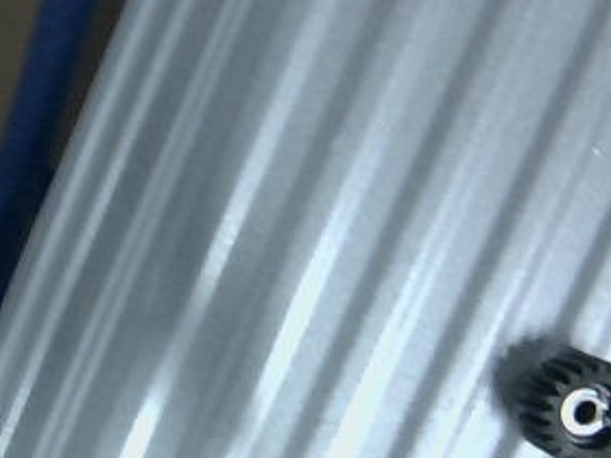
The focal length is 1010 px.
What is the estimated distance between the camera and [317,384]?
8.06 inches

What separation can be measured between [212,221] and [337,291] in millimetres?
28

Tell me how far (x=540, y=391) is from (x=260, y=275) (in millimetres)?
59

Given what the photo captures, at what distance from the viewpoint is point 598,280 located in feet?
0.70

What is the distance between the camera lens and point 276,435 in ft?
0.67

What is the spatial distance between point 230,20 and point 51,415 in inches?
3.35

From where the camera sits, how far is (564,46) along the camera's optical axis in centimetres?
21.1

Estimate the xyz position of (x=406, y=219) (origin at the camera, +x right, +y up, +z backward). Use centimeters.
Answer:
(2.0, 0.2, -20.7)

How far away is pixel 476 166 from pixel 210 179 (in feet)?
0.17

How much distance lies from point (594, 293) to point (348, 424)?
5.6 cm

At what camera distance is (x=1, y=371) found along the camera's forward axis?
19.3 centimetres

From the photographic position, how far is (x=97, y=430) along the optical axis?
7.78 inches

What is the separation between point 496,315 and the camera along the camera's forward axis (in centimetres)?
21.0

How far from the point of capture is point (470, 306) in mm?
209

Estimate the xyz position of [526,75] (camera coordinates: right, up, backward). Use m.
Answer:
(0.042, 0.030, -0.210)

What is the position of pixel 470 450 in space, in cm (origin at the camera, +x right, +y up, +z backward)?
(3.3, -4.5, -21.0)

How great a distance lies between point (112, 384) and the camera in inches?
7.79

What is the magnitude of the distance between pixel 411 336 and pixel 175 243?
0.167 ft
